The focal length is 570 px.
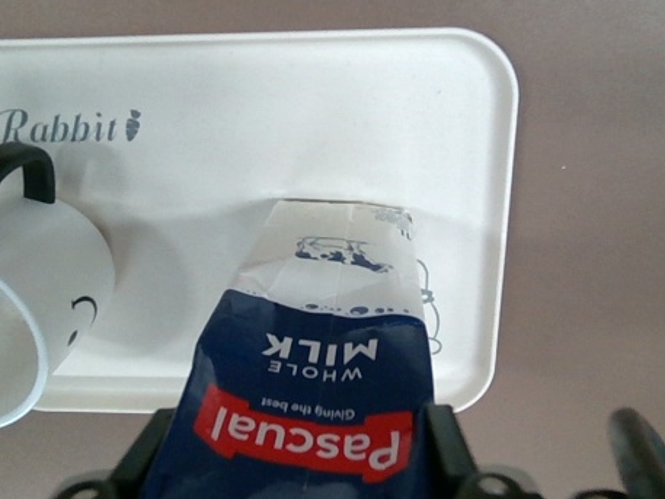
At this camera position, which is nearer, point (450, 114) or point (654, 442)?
point (654, 442)

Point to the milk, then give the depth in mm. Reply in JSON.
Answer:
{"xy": [309, 364], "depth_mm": 148}

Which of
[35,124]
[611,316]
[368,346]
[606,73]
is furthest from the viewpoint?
[611,316]

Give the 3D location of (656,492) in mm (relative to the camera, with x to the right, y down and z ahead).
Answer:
(56, 42, 98)

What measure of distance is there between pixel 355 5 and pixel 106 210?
6.83 inches

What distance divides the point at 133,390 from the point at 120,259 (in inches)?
3.68

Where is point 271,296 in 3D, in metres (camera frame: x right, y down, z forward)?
(-0.018, 0.014, 0.171)

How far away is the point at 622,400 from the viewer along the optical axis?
343 mm

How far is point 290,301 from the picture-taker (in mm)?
169

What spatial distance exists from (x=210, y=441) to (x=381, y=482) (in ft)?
0.128

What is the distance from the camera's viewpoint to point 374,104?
0.277 meters

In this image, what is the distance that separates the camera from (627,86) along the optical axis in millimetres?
270

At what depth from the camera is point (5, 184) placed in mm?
290

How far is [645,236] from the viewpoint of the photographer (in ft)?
0.984

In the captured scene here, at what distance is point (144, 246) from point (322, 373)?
20.5 cm

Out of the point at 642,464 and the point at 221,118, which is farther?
the point at 221,118

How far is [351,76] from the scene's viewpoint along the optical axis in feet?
0.893

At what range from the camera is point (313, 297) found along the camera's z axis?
0.172 m
